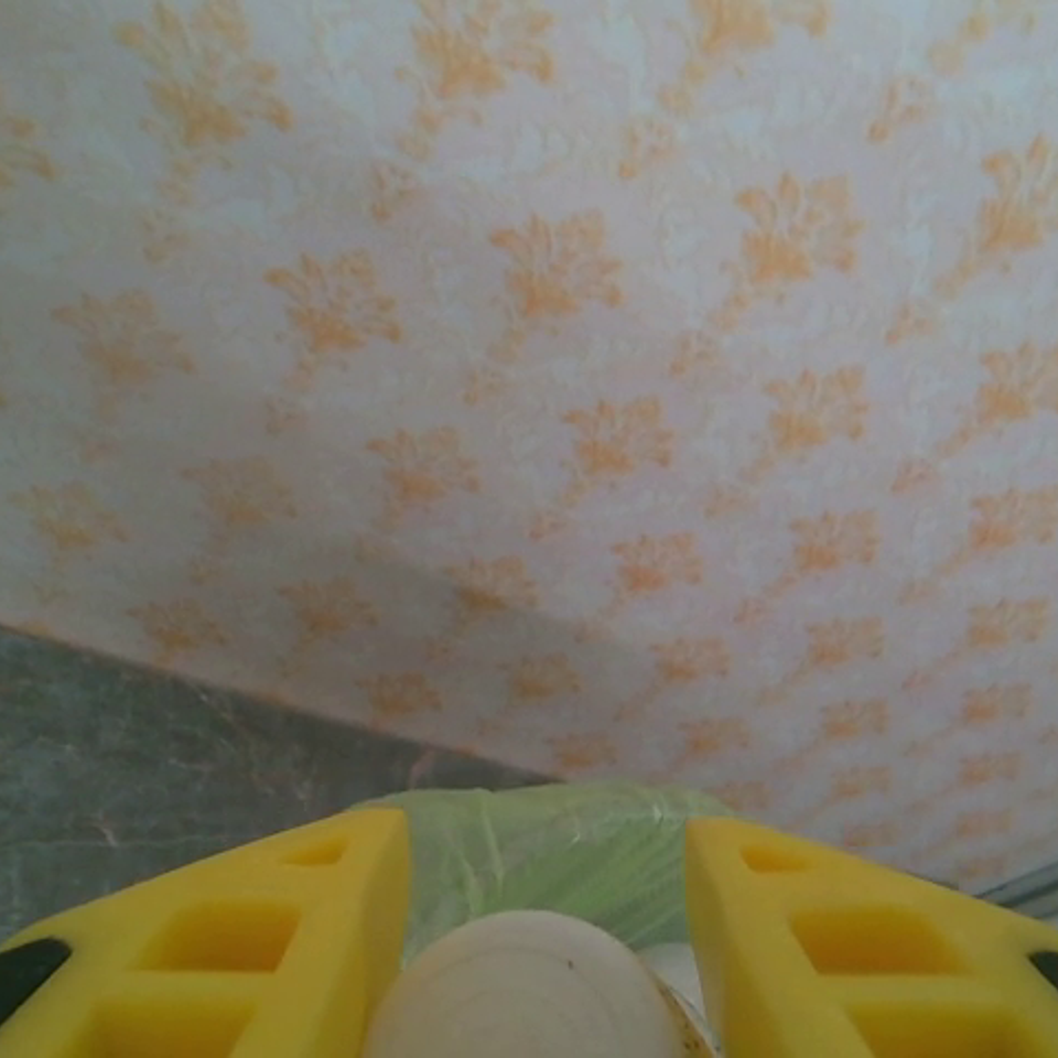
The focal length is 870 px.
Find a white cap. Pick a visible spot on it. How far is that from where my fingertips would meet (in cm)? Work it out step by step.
Where the fingertips would meet: pixel (544, 851), depth ≈ 9.4 cm
White cap: pixel (501, 992), depth ≈ 7.7 cm
Ahead = object depth - fingertip depth = 7.7 - 9.4 = -1.7 cm
Right of the fingertips ≈ -0.4 cm
Down from the fingertips ≈ 0.6 cm
Distance = √(ahead² + right² + down²) = √((-1.7)² + (-0.4)² + 0.6²) = 1.8 cm
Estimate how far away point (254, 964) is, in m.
0.07
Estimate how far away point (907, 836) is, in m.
0.73
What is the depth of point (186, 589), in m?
0.49
